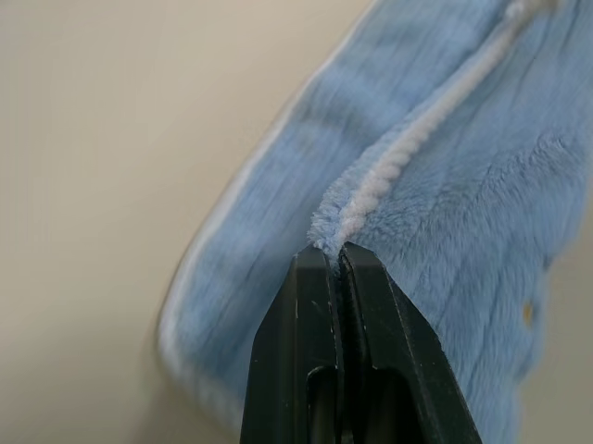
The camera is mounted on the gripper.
What's the camera depth reading for the spot at (401, 68)? Use cm.
=> Around 14.6 cm.
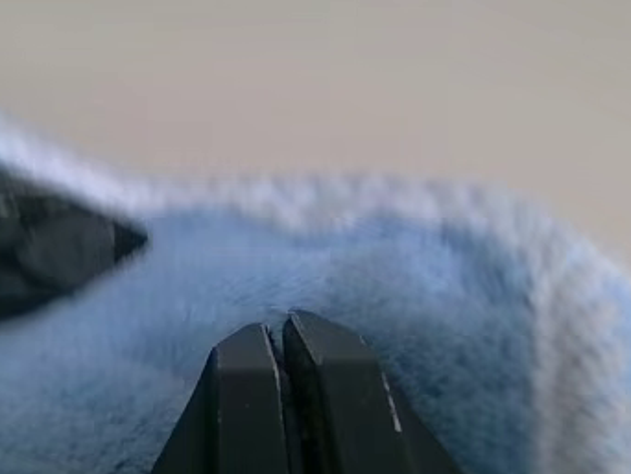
What's the camera depth reading for the spot at (452, 434)? Use cm.
=> Around 9.0 cm.
